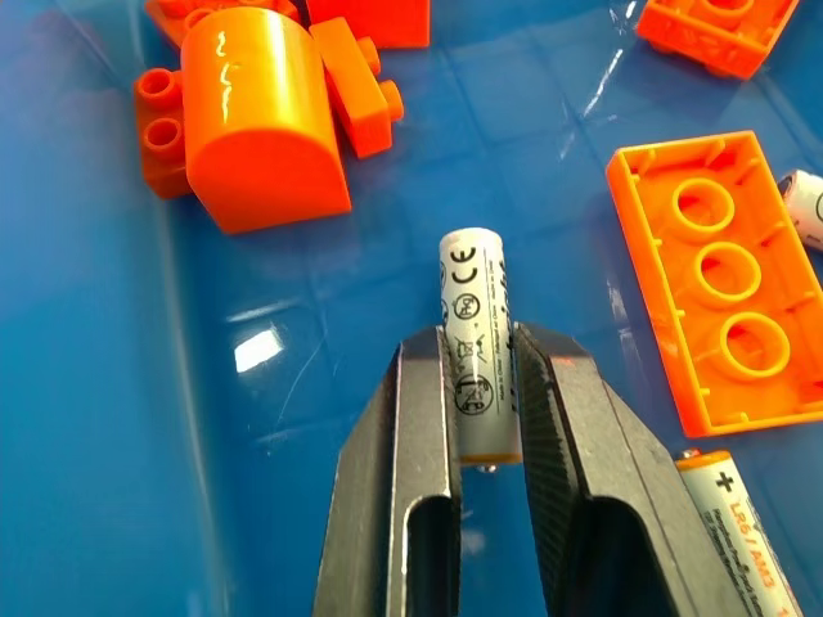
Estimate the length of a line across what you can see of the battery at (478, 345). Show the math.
Real size: about 4.8 cm
Edge pixels: (469, 227), (488, 464)
Size in the image = sqrt((488 - 469)^2 + (464 - 227)^2) = 238 px
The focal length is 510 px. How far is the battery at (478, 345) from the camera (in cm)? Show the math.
Distance from the camera = focal length * real size / size in the image = 510 * 4.8 / 238 = 10.3 cm
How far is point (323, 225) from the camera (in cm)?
12.6
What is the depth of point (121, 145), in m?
0.13
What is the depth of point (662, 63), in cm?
14.2
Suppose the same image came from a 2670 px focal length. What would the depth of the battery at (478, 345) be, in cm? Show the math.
Distance from the camera = focal length * real size / size in the image = 2670 * 4.8 / 238 = 53.8 cm
